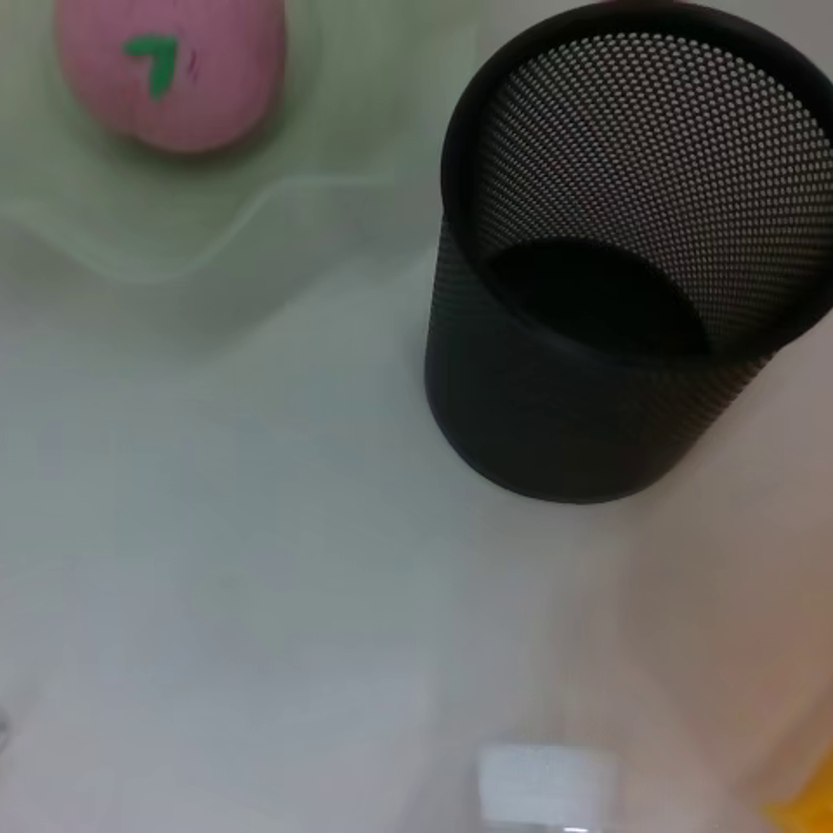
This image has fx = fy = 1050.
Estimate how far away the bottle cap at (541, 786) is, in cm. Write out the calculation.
Physical size: about 3.4 cm
Endpoints: (478, 783), (617, 791)
Apparent size = sqrt((617 - 478)^2 + (791 - 783)^2) = 139 px
Distance from the camera = focal length * physical size / apparent size = 1050 * 3.4 / 139 = 25.7 cm
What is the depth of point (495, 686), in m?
0.27
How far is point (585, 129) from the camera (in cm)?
25.2
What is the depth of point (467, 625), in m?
0.28
